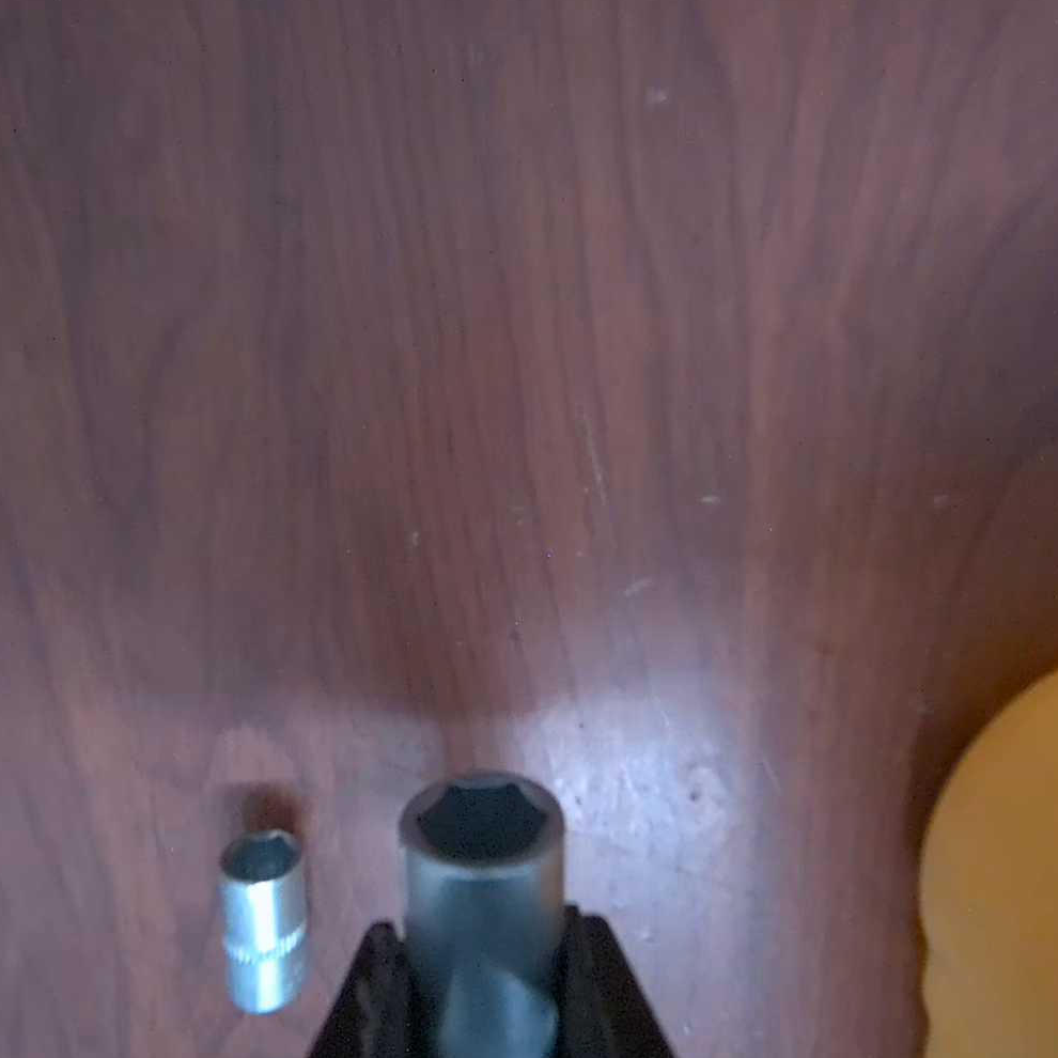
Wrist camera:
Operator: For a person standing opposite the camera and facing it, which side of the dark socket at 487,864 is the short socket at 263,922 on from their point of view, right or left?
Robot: Right.
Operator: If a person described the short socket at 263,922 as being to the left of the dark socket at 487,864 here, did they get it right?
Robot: Yes.
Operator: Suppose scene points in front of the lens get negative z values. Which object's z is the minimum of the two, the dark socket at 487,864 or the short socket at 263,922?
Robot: The short socket.
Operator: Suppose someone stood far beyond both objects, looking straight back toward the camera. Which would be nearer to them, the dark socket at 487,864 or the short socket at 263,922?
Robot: The short socket.
